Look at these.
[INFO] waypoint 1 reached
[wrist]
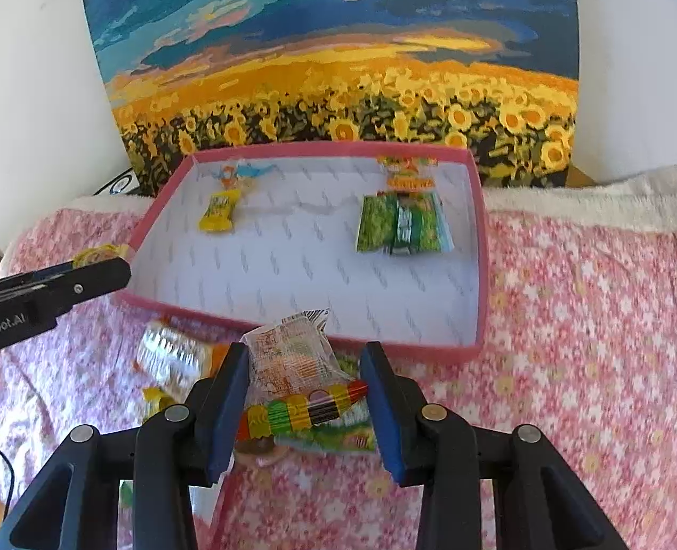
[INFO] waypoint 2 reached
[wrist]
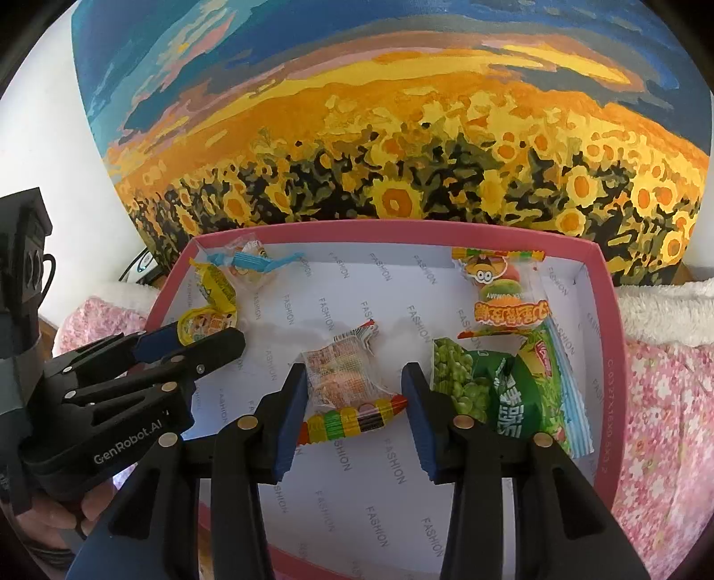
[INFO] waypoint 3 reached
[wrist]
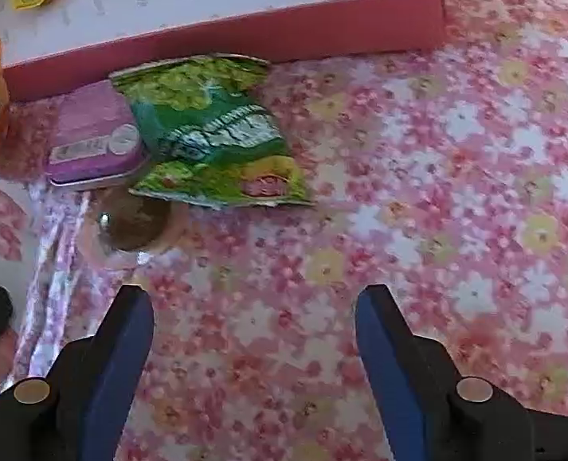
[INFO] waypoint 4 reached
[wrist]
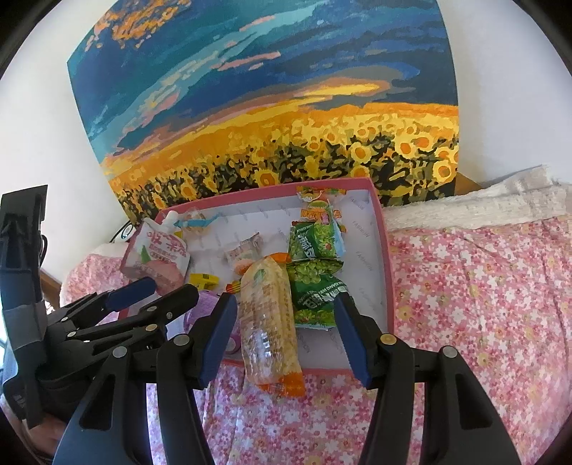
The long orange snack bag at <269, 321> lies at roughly 5 inches from the camera.
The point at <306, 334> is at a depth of 7 inches.
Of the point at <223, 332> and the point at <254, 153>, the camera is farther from the point at <254, 153>.
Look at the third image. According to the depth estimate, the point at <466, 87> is 6 inches from the camera.
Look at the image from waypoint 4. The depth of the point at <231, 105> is 7 inches.
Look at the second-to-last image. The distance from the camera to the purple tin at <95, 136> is 7 inches.
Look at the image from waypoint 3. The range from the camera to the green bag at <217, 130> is 6 inches.
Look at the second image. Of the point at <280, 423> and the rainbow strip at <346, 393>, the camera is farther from the rainbow strip at <346, 393>.
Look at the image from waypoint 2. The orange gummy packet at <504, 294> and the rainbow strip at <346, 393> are 3 inches apart.
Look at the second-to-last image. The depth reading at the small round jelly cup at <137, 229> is 7 inches.
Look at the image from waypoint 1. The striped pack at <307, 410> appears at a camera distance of 4 inches.
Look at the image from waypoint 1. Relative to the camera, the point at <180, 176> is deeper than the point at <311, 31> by 3 inches.
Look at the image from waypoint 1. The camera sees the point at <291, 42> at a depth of 9 inches.
